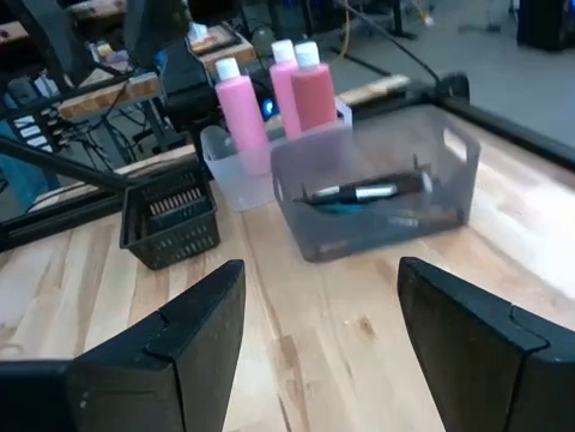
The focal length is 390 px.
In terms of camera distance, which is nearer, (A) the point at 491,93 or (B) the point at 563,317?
(B) the point at 563,317

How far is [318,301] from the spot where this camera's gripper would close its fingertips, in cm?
25.6

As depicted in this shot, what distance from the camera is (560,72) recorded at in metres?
2.52

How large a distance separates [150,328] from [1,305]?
544mm

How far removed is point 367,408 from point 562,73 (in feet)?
9.92

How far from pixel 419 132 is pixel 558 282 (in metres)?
0.23

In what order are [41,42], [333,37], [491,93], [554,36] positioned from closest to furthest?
[41,42] < [491,93] < [554,36] < [333,37]

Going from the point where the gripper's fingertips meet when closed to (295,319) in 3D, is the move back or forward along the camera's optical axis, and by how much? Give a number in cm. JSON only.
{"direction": "forward", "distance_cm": 23.8}

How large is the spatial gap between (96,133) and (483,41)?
338.2 cm

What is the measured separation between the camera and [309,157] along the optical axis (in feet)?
1.54

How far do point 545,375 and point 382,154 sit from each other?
45.2 cm

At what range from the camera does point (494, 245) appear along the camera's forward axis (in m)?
0.36

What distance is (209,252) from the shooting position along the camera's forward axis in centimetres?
46.5

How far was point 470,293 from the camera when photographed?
83 millimetres

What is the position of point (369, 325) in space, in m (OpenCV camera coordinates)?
(0.069, 0.092, 0.324)

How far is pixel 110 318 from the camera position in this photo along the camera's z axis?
16.27 inches

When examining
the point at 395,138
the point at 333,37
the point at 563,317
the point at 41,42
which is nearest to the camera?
the point at 41,42

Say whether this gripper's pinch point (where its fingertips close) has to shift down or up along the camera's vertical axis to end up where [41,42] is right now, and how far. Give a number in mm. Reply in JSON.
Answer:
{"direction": "up", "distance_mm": 130}

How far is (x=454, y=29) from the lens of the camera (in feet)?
12.86

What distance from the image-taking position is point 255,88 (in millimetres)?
564

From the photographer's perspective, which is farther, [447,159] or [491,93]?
[491,93]

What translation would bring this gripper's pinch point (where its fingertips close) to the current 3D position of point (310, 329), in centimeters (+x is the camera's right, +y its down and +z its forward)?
(0.8, 7.8, 22.5)

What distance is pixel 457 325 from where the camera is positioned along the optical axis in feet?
0.27

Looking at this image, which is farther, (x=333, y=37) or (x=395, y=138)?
(x=333, y=37)

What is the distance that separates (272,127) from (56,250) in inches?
14.22

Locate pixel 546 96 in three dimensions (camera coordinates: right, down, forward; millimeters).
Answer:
(1562, -718, 2297)

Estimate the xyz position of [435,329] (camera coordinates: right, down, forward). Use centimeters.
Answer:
(3.4, 2.6, 8.9)
